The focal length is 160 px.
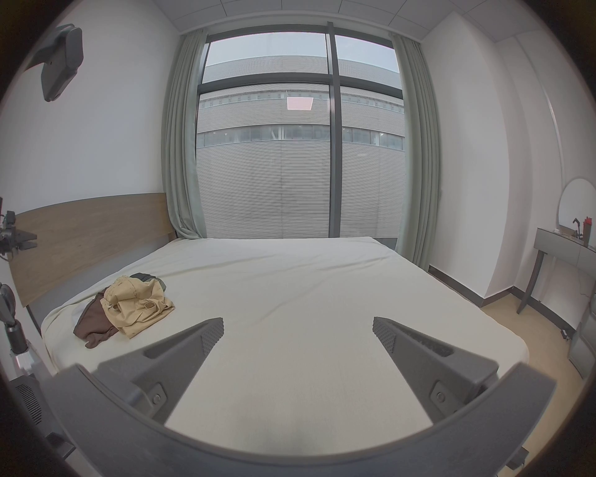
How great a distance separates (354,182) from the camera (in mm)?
1421

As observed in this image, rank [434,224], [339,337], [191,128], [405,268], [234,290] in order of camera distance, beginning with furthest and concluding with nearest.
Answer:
[434,224] > [191,128] > [405,268] > [234,290] > [339,337]

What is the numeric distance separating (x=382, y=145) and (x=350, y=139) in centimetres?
34.0

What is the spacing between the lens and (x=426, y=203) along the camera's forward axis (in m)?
1.294

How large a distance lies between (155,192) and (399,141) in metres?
2.439

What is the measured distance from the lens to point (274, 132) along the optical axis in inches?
53.59

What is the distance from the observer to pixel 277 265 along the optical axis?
903mm

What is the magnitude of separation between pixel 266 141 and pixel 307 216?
83.6 cm

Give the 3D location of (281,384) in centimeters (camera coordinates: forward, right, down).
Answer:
(28.1, -3.4, 32.5)

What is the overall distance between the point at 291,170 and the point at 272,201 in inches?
13.85

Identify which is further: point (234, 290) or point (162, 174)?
point (162, 174)

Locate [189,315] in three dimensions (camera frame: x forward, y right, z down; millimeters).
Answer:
(471, -383, 273)

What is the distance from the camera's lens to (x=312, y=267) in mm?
869

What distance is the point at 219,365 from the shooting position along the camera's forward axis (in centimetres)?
31.4

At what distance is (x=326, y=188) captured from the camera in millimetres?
1542

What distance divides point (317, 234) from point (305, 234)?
117 mm

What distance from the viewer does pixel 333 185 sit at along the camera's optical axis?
4.709 feet

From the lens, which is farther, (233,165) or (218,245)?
(233,165)

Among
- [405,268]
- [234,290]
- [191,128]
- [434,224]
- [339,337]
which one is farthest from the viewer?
[434,224]

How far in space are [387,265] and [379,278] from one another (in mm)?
200

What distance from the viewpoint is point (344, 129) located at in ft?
4.263

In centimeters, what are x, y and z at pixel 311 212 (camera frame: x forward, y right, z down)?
(159.6, 14.1, -26.1)

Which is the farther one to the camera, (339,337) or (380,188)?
(380,188)
